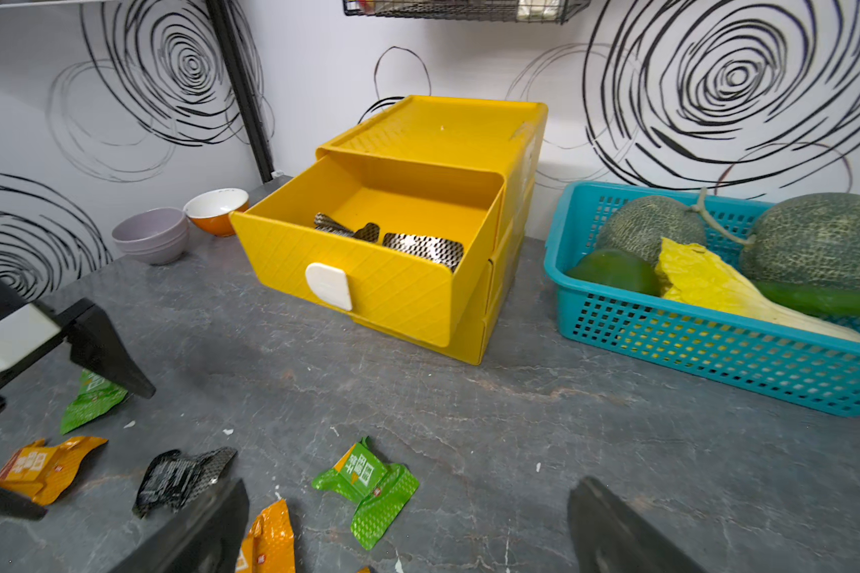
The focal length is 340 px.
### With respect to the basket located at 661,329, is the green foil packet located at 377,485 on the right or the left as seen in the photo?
left

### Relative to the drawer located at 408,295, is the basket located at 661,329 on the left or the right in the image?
right

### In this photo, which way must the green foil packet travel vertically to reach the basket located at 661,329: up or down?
up

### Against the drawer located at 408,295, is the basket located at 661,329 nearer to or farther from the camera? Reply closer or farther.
farther

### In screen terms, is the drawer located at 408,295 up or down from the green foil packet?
up

